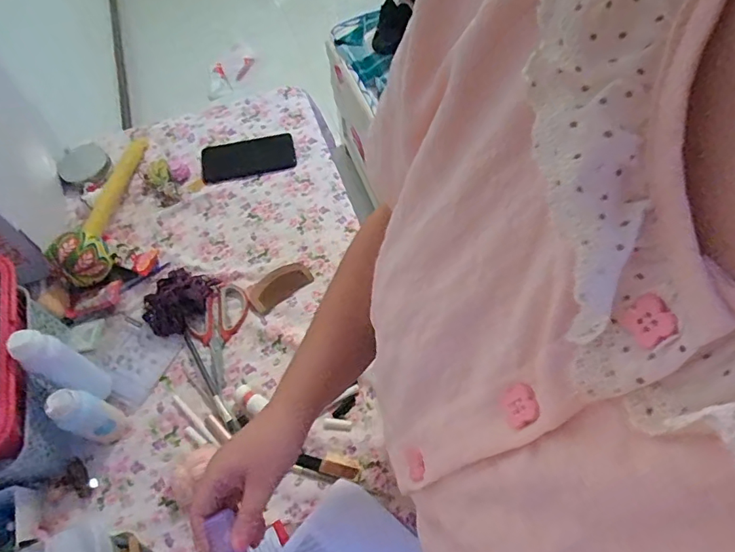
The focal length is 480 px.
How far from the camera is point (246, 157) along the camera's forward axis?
80.5cm

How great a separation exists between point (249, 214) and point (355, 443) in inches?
15.48

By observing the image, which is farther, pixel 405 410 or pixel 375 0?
pixel 375 0

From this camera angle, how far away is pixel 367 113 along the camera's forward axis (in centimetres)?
121.6

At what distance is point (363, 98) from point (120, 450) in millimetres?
971

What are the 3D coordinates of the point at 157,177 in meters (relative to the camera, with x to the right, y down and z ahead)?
(-0.345, -0.161, 0.783)

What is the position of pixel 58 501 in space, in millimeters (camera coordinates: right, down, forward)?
(-363, 264, 561)

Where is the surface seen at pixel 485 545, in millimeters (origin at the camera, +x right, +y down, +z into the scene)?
(51, 117, 207)

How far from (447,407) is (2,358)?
1.637 feet

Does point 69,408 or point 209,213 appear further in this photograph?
point 209,213

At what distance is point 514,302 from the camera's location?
19.8cm

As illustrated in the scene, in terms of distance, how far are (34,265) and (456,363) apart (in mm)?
711

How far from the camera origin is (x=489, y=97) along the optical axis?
0.659 ft

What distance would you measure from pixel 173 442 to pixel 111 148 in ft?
1.827

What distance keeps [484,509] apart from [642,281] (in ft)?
0.382

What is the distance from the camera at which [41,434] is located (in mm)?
551

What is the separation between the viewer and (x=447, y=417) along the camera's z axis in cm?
22.4

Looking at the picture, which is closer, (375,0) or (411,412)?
(411,412)

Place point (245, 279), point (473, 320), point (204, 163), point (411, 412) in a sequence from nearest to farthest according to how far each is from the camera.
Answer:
1. point (473, 320)
2. point (411, 412)
3. point (245, 279)
4. point (204, 163)

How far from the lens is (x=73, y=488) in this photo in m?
0.559

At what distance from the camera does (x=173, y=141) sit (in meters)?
0.834

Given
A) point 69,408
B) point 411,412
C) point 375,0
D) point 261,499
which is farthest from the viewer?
point 375,0

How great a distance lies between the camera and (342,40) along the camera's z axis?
128.9cm
